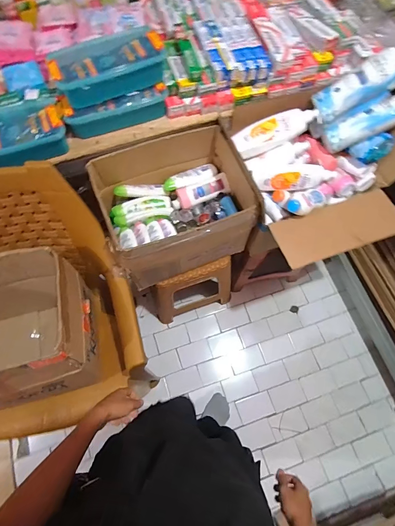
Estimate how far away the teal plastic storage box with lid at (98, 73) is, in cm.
71.7
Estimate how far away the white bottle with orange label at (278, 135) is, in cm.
82.3
